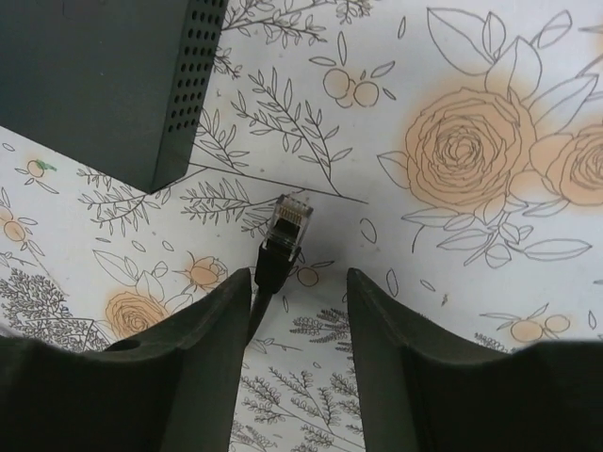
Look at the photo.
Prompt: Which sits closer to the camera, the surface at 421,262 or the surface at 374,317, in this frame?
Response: the surface at 374,317

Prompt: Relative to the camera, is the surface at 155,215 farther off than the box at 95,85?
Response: yep

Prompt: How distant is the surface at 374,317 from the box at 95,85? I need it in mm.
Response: approx. 109 millimetres

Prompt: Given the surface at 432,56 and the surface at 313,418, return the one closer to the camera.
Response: the surface at 432,56

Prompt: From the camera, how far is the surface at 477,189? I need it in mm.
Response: approx. 127 millimetres

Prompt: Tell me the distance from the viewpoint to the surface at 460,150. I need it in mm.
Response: approx. 123 millimetres

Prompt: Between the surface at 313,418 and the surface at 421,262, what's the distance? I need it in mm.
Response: approx. 106 millimetres

